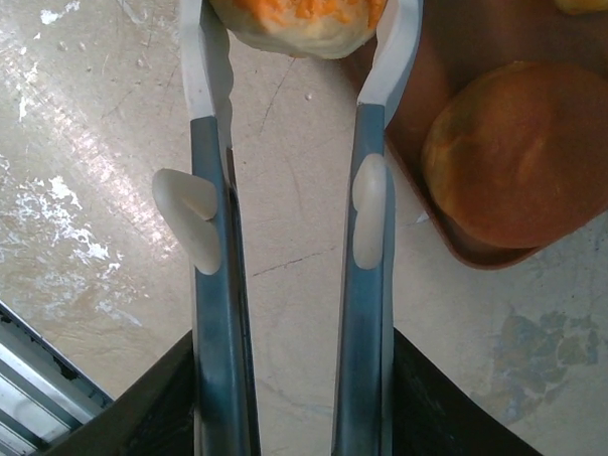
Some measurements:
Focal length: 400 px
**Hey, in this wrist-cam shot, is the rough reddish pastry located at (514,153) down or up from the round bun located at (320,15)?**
down

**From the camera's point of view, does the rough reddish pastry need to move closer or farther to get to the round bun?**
closer

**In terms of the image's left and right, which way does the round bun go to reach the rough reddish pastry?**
right

